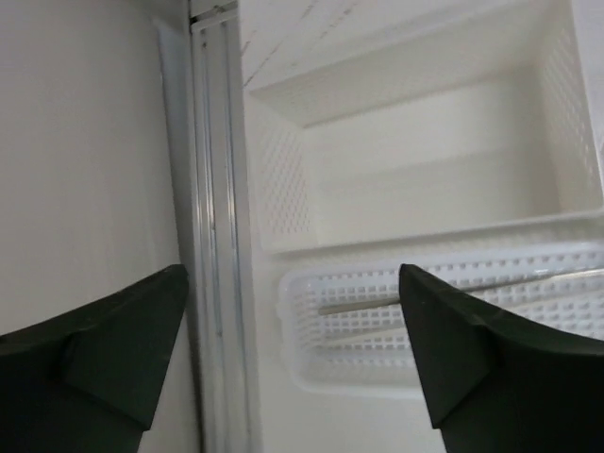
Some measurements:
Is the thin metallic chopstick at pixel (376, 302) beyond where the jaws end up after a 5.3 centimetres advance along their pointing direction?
Yes
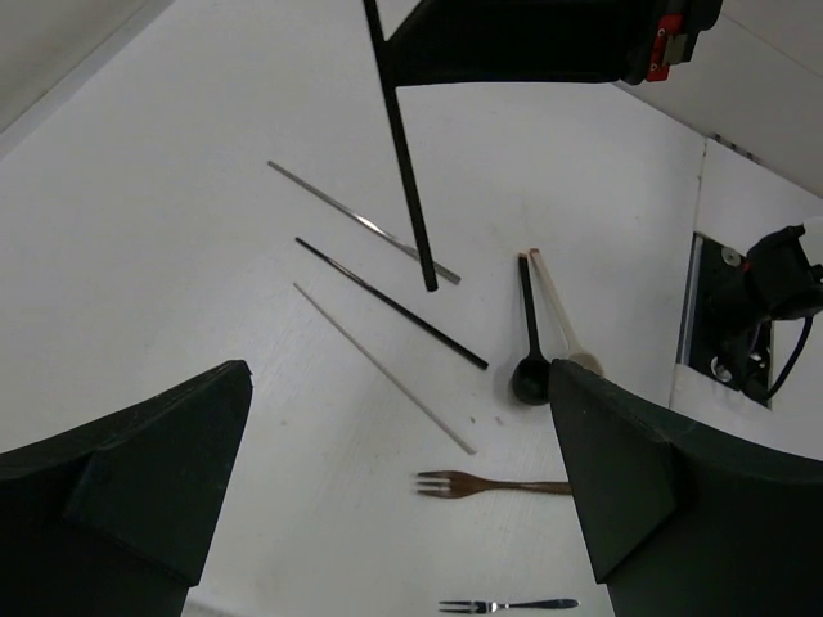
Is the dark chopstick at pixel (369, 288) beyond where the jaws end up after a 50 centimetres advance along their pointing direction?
No
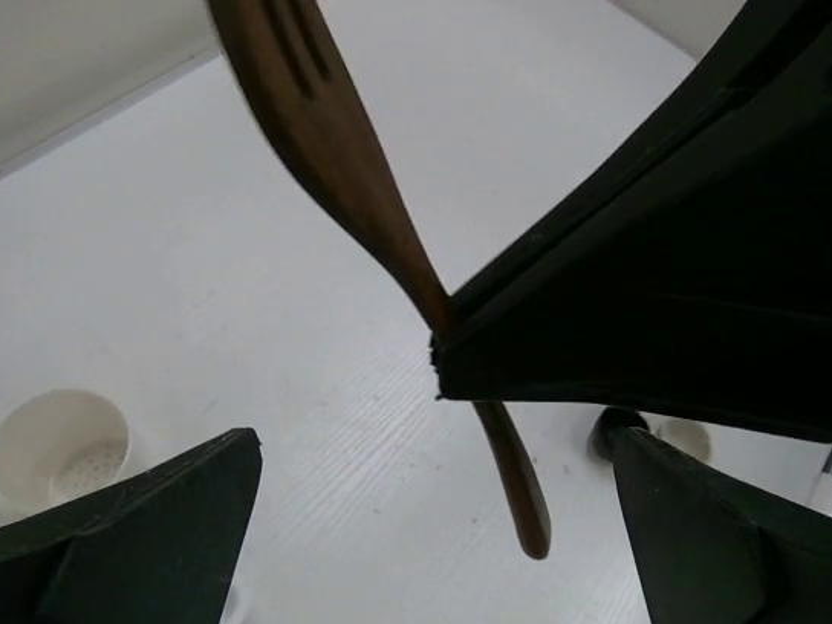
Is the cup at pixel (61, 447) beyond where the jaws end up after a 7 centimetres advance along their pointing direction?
Yes
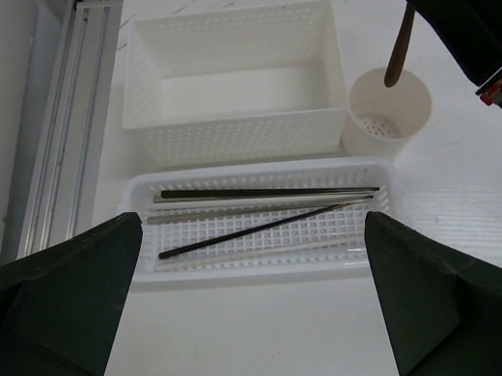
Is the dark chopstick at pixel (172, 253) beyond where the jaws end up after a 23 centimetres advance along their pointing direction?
No
